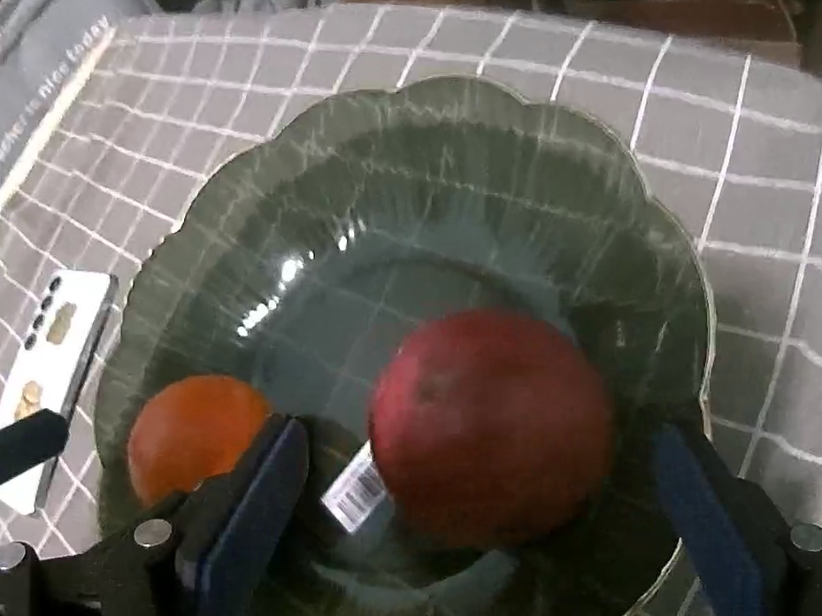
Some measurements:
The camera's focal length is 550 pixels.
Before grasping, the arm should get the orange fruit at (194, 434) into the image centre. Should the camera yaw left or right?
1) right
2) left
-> 2
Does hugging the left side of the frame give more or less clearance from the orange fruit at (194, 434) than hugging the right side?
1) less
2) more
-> 1
